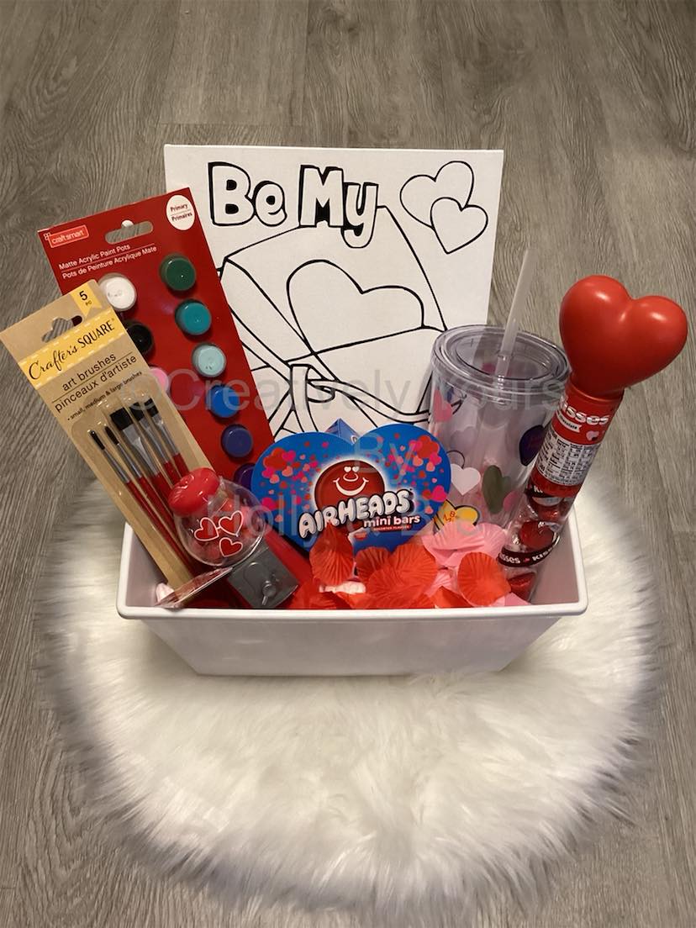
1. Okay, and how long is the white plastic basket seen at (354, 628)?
27 cm
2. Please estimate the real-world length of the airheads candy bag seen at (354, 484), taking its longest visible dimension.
12 cm
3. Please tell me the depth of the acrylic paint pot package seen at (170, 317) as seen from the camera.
73 cm
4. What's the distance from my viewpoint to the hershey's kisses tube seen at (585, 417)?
65 cm
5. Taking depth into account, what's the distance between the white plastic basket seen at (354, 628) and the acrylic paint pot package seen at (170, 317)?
22 cm
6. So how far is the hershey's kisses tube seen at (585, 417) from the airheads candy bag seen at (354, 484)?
16 cm
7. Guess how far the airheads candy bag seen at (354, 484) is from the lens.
74 cm
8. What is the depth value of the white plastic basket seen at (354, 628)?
68 cm
